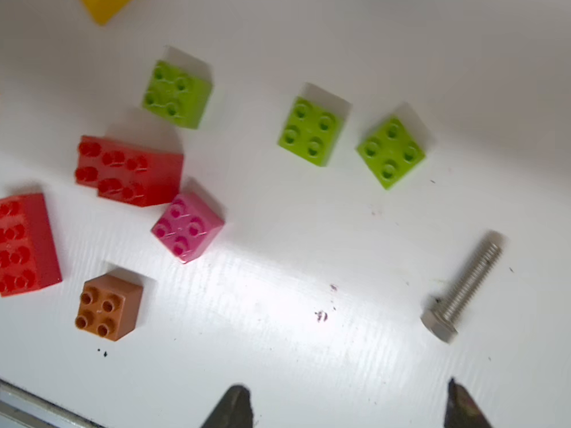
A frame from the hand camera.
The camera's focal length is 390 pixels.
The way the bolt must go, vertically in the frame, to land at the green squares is up.
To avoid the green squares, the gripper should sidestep left.
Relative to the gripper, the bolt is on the right.
